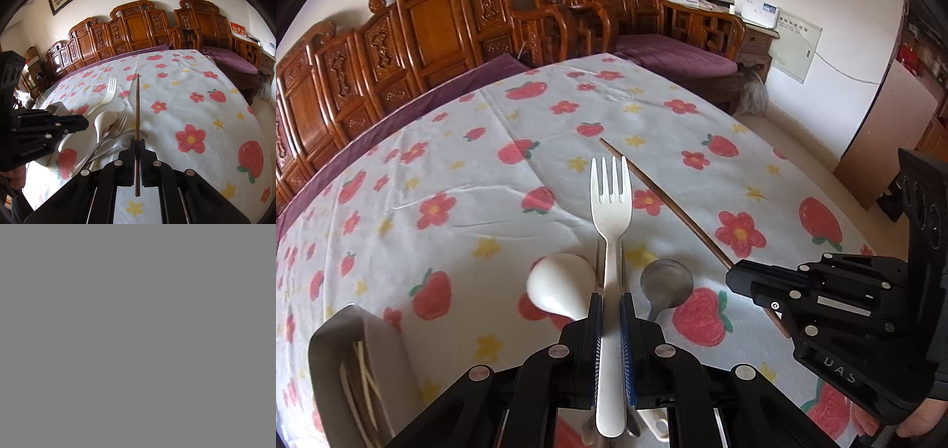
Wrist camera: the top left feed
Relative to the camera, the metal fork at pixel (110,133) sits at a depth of 207 millimetres.
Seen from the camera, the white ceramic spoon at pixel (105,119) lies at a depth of 210 millimetres.
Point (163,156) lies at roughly 153 millimetres from the camera.
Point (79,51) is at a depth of 1102 millimetres.
